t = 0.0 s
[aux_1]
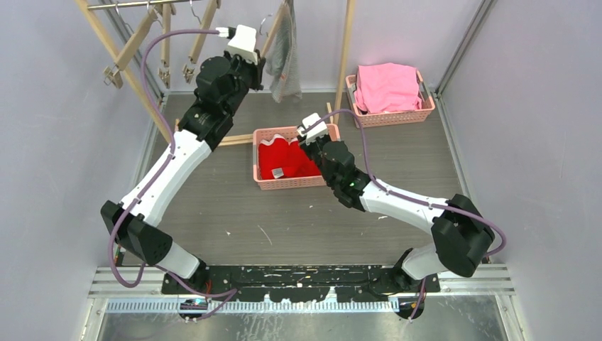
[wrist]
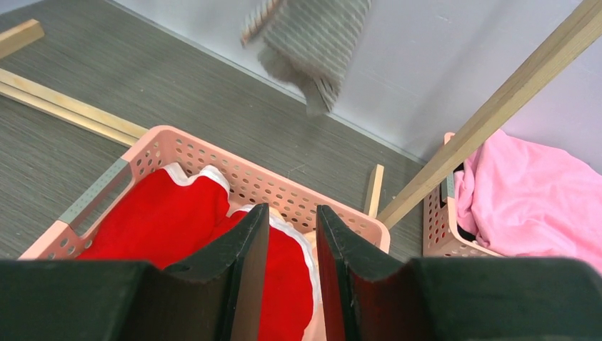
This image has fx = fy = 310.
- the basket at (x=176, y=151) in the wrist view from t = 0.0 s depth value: 14.8 inches
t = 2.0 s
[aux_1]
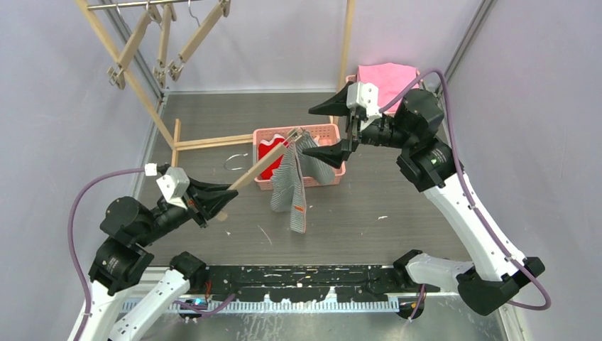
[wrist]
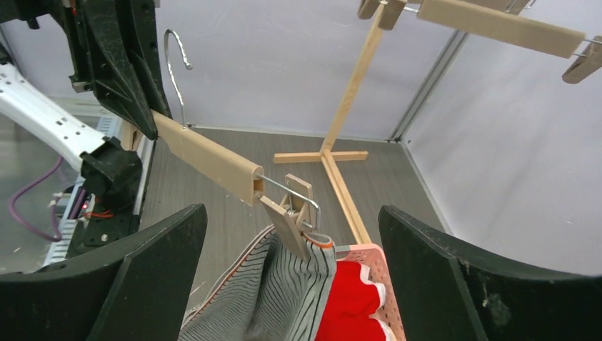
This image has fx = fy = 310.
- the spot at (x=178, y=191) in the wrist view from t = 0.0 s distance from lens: 13.5 inches
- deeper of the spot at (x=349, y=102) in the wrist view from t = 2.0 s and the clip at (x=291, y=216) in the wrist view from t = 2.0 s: the spot at (x=349, y=102) in the wrist view from t = 2.0 s
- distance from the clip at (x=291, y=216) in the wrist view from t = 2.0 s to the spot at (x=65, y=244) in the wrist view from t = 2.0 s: 21.3 inches
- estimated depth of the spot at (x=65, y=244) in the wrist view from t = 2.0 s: 20.7 inches
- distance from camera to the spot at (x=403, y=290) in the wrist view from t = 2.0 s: 4.6 inches
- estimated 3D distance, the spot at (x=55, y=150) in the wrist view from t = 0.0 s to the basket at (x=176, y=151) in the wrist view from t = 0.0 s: 6.3 inches
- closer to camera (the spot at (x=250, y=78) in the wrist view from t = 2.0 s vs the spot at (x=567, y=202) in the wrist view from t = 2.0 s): the spot at (x=567, y=202) in the wrist view from t = 2.0 s
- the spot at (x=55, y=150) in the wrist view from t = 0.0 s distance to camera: 15.2 inches
